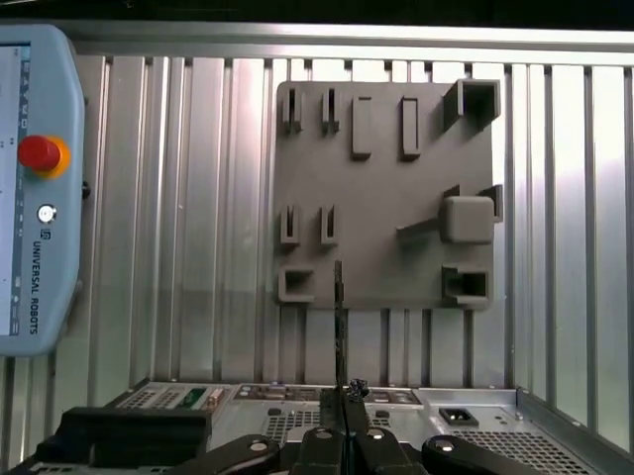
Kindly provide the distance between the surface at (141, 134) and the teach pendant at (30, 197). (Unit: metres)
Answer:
About 0.111m.
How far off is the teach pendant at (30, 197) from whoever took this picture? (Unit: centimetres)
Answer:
About 33.6cm.
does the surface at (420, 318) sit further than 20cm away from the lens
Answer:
Yes.
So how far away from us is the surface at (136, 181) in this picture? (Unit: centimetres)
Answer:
About 37.7cm.
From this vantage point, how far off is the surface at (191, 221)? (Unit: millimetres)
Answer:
About 377mm.
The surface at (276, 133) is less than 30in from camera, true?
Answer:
Yes.
